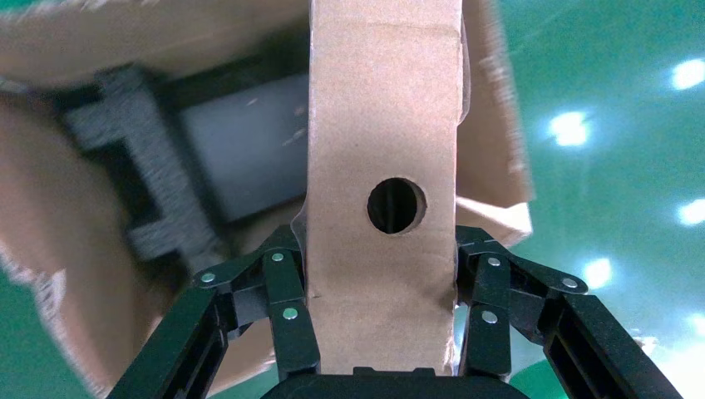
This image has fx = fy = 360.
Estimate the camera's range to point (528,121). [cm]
roughly 56.4 centimeters
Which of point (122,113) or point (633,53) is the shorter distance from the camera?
point (122,113)
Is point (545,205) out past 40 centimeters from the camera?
yes
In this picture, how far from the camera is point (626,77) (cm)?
roughly 59.0 centimeters
